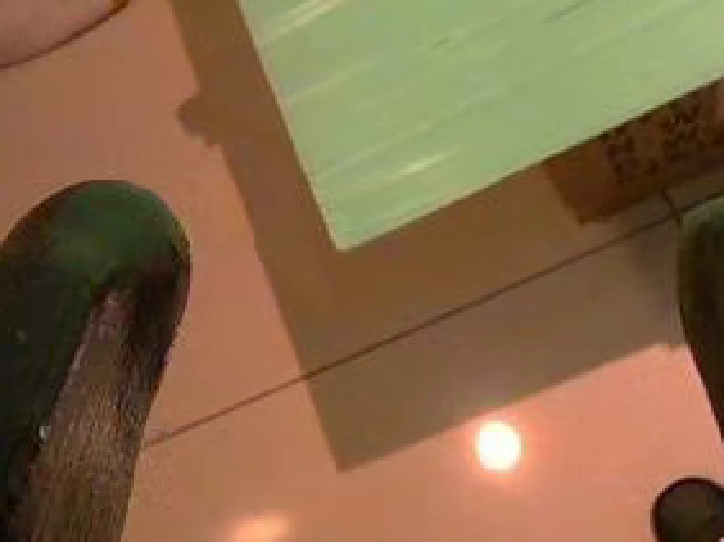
Query: Check whether the distance from the camera to the spot at (702, 52) is below 0.2 m.
Options: Yes | No
Result: No
Query: Estimate how far from the lens the spot at (409, 199) is.
Options: 0.530 m | 0.305 m | 1.598 m | 0.920 m
Result: 0.305 m
Query: Is the spot at (14, 409) set back farther from the camera than the spot at (301, 342)?
Options: Yes | No
Result: No
